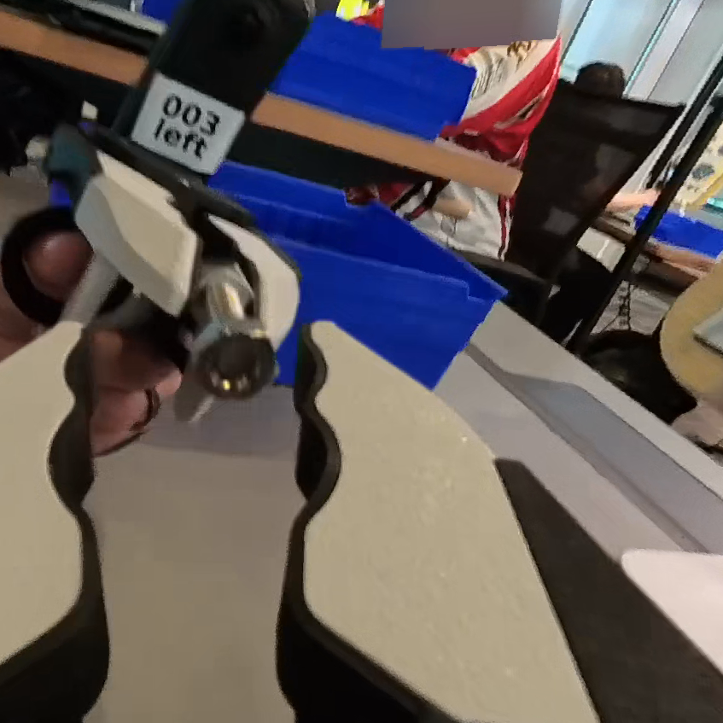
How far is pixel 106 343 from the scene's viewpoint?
0.224m

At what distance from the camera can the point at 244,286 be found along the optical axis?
0.164m

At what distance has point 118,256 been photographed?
16.2 cm

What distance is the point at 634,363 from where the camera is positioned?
294.6cm

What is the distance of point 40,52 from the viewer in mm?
652

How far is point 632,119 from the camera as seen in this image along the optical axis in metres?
1.737

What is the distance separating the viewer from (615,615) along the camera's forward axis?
7.9 cm

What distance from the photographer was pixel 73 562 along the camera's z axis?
7.1 centimetres

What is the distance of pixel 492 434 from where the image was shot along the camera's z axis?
1.821ft

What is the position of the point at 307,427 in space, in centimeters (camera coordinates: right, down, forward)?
(-0.9, 1.0, 10.2)

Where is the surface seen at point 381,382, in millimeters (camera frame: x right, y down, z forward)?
(2, 3, 111)
